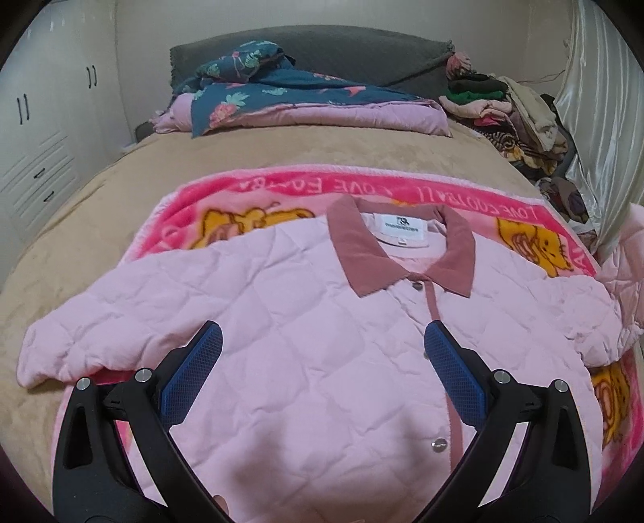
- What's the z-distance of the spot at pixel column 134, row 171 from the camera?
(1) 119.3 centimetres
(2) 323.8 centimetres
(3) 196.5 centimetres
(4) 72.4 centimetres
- 4
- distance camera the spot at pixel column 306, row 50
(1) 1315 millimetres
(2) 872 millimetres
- 1
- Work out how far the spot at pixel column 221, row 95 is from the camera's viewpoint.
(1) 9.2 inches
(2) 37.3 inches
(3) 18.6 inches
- 2
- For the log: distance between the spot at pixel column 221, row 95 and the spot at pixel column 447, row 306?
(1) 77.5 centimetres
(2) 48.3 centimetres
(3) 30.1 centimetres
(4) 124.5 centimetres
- 4
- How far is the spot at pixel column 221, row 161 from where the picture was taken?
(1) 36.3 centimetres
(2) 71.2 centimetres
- 2
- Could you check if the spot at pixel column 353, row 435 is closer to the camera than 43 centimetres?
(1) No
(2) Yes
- 2
